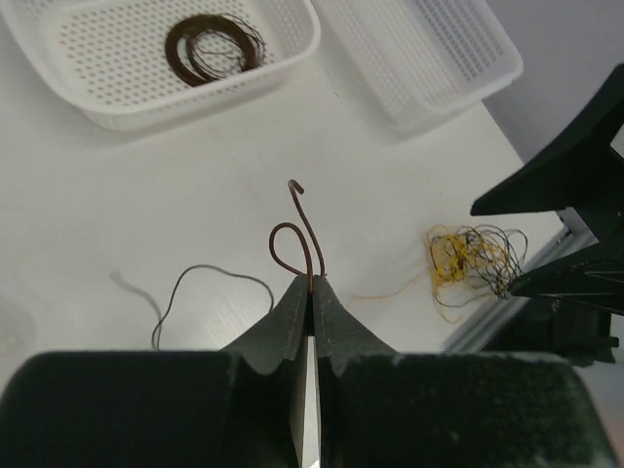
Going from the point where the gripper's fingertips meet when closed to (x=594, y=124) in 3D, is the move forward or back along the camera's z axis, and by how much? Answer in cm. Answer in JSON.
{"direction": "forward", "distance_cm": 7.8}

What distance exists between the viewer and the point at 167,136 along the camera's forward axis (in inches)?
19.97

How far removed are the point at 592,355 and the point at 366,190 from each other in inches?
14.57

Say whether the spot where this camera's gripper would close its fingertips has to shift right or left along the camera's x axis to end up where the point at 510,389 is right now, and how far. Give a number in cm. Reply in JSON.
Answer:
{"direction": "right", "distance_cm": 1.8}

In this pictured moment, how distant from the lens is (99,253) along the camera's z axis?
447 mm

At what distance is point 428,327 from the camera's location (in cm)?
56.6

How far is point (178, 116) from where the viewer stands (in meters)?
0.505

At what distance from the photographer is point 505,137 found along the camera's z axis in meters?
0.728

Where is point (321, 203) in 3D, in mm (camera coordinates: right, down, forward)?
(26, -60, 556)

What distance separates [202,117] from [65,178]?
186mm

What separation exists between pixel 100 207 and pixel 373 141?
0.406 meters

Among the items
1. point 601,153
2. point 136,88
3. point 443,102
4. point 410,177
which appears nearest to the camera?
point 601,153

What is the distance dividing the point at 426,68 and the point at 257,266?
19.60 inches

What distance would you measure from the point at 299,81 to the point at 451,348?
47.3cm

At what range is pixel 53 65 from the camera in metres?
0.466

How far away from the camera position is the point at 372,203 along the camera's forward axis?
586mm

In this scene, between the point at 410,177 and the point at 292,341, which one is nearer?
the point at 292,341

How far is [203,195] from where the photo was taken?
19.79 inches

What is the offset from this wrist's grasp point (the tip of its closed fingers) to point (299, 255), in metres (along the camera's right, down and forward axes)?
(-0.003, -0.002, 0.376)

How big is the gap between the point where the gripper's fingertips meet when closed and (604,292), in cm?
18.1

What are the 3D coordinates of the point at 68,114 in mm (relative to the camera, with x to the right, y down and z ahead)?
(-288, -162, 474)

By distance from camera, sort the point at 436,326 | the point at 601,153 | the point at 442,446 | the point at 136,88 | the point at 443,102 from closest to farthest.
the point at 442,446 < the point at 601,153 < the point at 136,88 < the point at 436,326 < the point at 443,102

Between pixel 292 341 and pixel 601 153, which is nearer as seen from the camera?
pixel 292 341

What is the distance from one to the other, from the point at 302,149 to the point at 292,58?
0.127 m

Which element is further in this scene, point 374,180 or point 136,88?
point 374,180

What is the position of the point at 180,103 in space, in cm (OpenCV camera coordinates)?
(-14.6, -17.0, 46.1)

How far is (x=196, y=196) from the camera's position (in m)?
0.499
